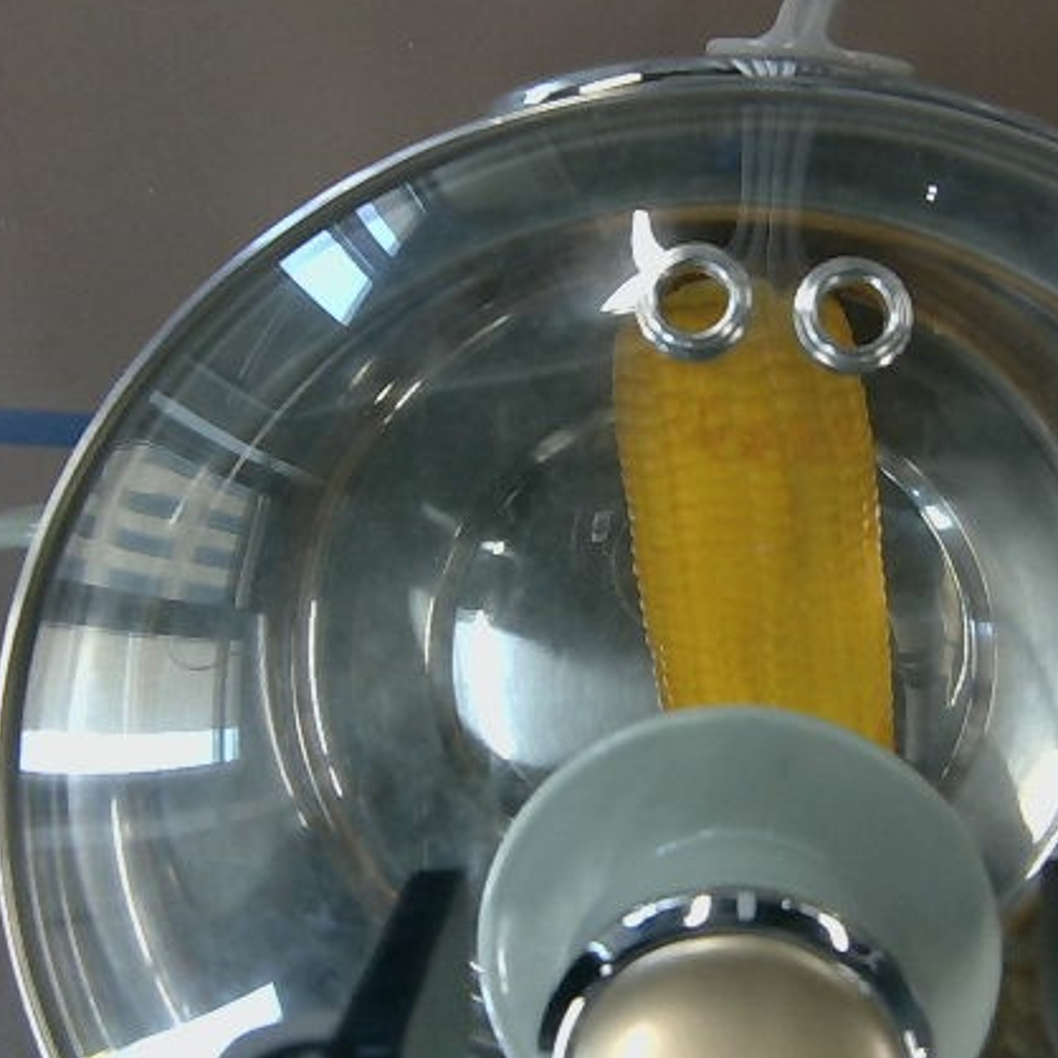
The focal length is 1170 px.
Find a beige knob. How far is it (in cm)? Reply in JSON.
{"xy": [735, 1011], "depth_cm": 12.8}
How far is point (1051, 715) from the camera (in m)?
0.279
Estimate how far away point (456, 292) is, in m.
0.202
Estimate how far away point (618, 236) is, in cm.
19.7
